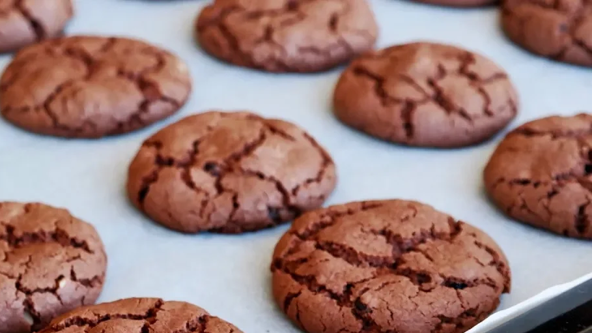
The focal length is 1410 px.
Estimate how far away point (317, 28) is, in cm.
53.6
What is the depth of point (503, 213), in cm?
45.6
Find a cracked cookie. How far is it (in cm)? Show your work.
Position in the image: (386, 275)
Edge pixels: (271, 269), (509, 279)
Size in the image = √((509 − 271)² + (279 − 269)²) = 238 px
Real size ≈ 6.9 cm
Distance = focal length × real size / size in the image = 1410 × 6.9 / 238 = 40.9 cm
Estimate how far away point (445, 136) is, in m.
0.48
